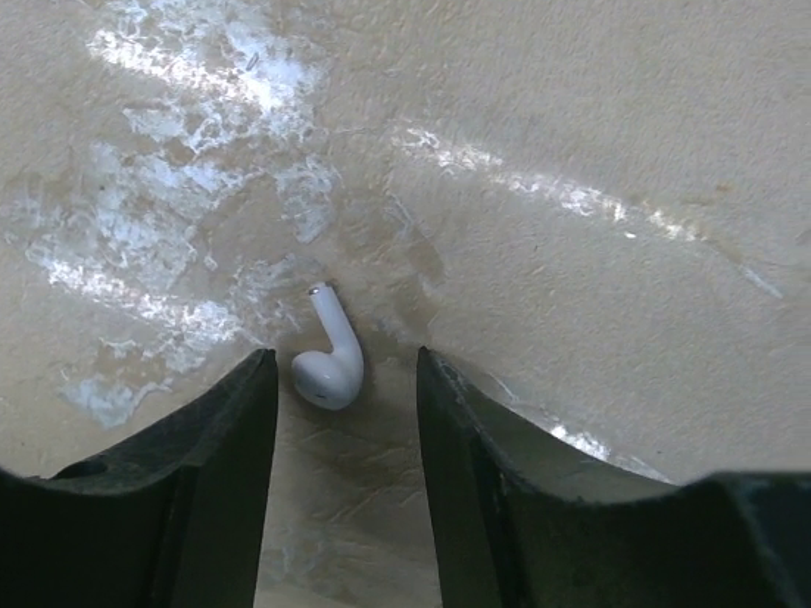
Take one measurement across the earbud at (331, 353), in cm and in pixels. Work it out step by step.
Real size ≈ 2.7 cm
Edges: (319, 405), (342, 308)
Size in pixels = sqrt((342 - 319)^2 + (405 - 308)^2) = 100 px
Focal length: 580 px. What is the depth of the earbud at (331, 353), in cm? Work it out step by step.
Distance from the camera = focal length * real size / size in pixels = 580 * 2.7 / 100 = 15.7 cm
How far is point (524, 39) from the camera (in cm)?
14.0
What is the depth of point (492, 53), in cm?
14.1
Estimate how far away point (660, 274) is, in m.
0.143
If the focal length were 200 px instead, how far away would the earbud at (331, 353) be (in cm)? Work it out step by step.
Distance from the camera = focal length * real size / size in pixels = 200 * 2.7 / 100 = 5.4 cm
